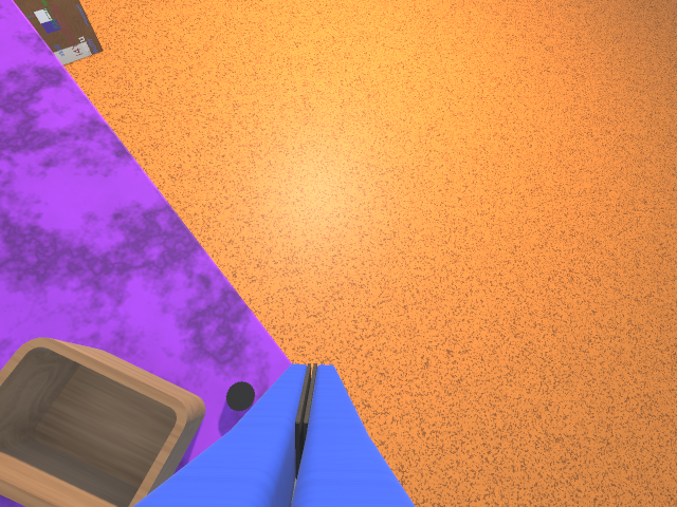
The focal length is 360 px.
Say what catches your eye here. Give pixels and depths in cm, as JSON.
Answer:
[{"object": "bin", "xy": [88, 427], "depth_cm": 31.2}, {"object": "cap", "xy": [240, 396], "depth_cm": 33.3}]

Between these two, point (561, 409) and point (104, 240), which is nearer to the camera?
point (104, 240)

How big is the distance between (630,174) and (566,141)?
327mm

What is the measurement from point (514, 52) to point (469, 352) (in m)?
1.49

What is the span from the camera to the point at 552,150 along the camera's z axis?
5.092ft

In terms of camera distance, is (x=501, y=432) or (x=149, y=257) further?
(x=501, y=432)

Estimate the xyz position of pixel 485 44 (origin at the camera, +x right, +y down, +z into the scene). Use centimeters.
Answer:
(70.4, -100.4, 171.2)

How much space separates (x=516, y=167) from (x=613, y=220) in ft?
1.49

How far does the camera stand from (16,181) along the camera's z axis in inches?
14.79

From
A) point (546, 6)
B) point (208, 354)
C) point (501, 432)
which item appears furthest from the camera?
point (546, 6)

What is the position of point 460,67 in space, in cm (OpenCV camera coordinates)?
(55.7, -85.1, 162.5)

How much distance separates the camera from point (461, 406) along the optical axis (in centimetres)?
109.5

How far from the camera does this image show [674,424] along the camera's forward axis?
121.0 centimetres

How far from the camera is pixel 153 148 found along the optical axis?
1.20 m

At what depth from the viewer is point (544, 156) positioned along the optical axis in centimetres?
152.9

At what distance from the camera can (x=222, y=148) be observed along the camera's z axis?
1247mm

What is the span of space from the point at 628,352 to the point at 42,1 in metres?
2.22

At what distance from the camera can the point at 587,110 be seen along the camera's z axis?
1.69 metres
